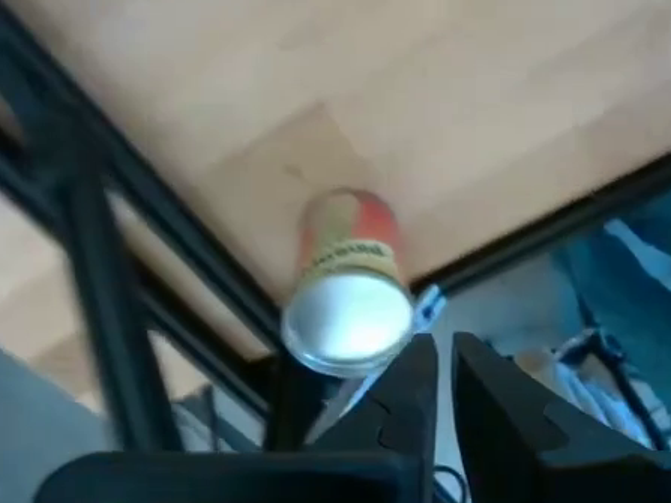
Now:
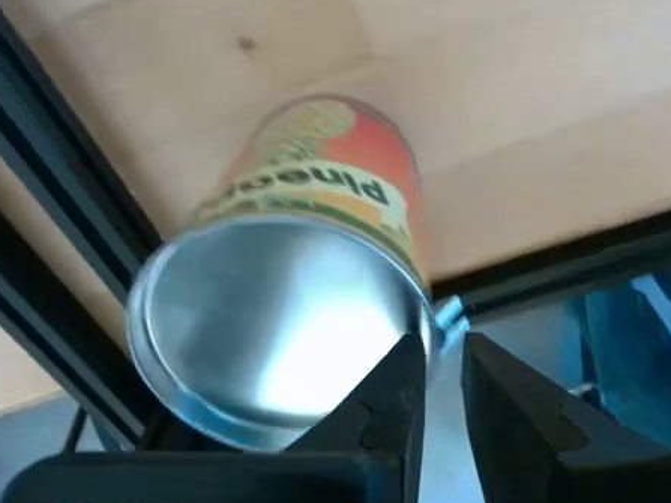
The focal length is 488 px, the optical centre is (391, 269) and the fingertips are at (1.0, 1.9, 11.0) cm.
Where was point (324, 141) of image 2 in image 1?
[348, 226]
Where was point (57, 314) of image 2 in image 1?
[209, 338]
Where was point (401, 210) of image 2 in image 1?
[391, 257]
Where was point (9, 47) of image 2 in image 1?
[170, 194]
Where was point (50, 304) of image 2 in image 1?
[204, 333]
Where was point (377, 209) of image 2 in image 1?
[381, 260]
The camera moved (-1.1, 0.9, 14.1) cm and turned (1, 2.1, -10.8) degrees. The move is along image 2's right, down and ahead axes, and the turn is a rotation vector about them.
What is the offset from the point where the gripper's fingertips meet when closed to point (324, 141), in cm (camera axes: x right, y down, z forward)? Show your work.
Same point in image 1: (348, 226)
Lens distortion: small
Without the rotation = (348, 226) rotated by (-1, -2.1, 10.8) degrees = (338, 225)
Disparity in y = 225 - 141 = 84 px
Pixels from centre = 225 - 269 = -44 px
Depth = (focal length * move down - pixels from centre * move ahead) / disparity = (488 * 0.9 - (-44) * 14.1) / 84 = (439.2 - (-620.4)) / 84 = 1059.6 / 84 = 12.6 cm
Right of the camera = (x - centre x) * depth / focal length = (324 - 391) * 12.6 / 488 = -1.7 cm
Down from the camera = (y - centre y) * depth / focal length = (141 - 269) * 12.6 / 488 = -3.3 cm
Offset = (right, down, depth) - fingertips = (-1.7, -3.3, 12.6) - (1.0, 1.9, 11.0) = (-2.7, -5.2, 1.6) cm
Between the fingers? no
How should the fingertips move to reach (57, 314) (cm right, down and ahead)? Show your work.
Same point in image 1: (209, 338)
Lens distortion: small
Without the rotation = (209, 338) rotated by (-1, -2.1, 10.8) degrees = (177, 310)
Disparity in x = 177 - 57 = 120 px
Pixels from centre = 177 - 391 = -214 px
Depth = (focal length * move right - pixels from centre * move ahead) / disparity = (488 * (-1.1) - (-214) * 14.1) / 120 = (-536.8 - (-3017.4)) / 120 = 2480.6 / 120 = 20.7 cm
Right of the camera = (x - centre x) * depth / focal length = (57 - 391) * 20.7 / 488 = -14.2 cm
Down from the camera = (y - centre y) * depth / focal length = (314 - 269) * 20.7 / 488 = 1.9 cm
Offset = (right, down, depth) - fingertips = (-14.2, 1.9, 20.7) - (1.0, 1.9, 11.0) = (-15.2, 0.0, 9.7) cm
Between the fingers? no
